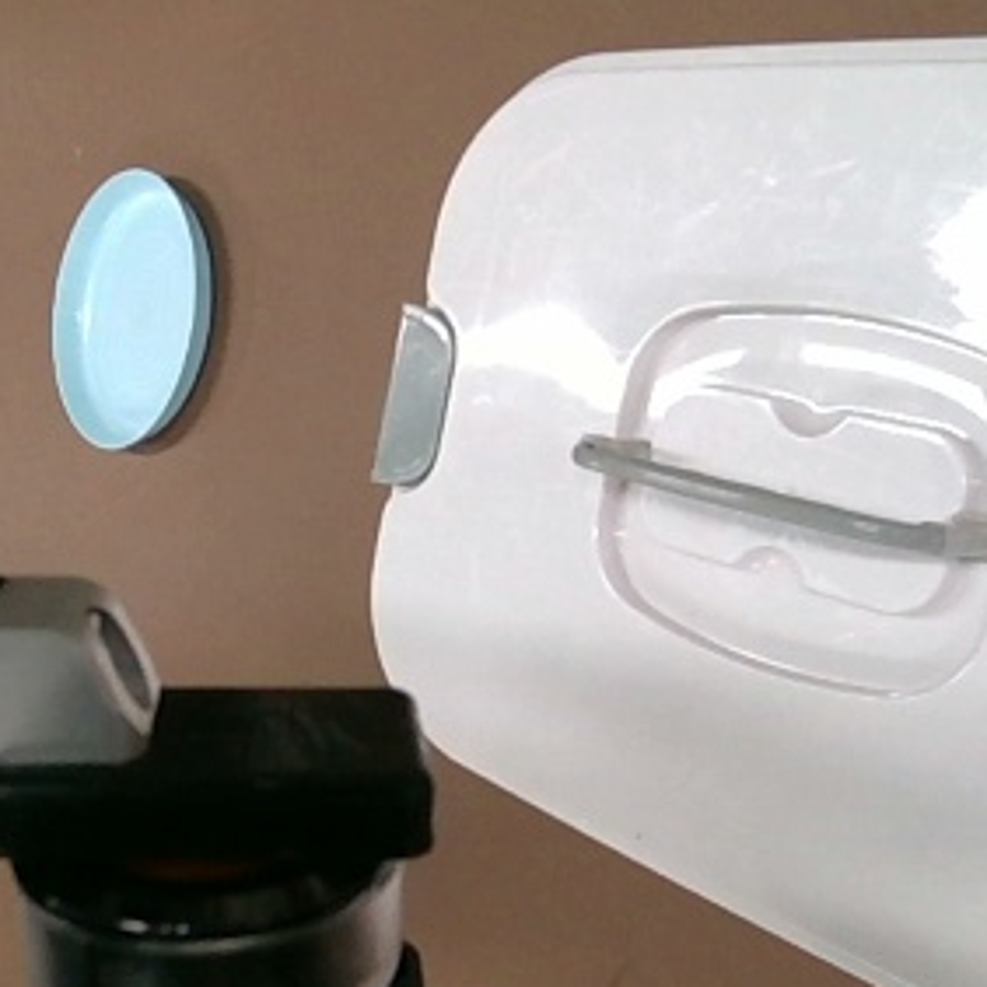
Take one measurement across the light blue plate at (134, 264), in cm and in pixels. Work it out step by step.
Actual size ~ 18.3 cm
Opposite edges: (133, 173), (133, 442)
Size in pixels = 442 - 173 = 269 px
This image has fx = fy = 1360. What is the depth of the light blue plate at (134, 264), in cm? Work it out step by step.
Distance = focal length * actual size / size in pixels = 1360 * 18.3 / 269 = 92.5 cm
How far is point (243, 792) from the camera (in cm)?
12.2
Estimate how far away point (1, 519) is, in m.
1.093
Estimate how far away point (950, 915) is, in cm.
33.6
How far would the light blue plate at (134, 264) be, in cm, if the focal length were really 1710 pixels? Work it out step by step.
Distance = focal length * actual size / size in pixels = 1710 * 18.3 / 269 = 116.3 cm
